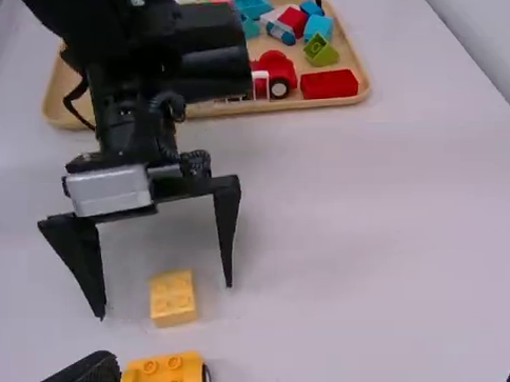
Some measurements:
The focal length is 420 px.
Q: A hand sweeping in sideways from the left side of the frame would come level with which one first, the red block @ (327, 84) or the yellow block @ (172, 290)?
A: the yellow block
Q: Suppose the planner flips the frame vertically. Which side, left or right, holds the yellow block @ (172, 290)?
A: left
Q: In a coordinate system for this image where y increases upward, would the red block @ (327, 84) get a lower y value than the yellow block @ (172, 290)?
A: no
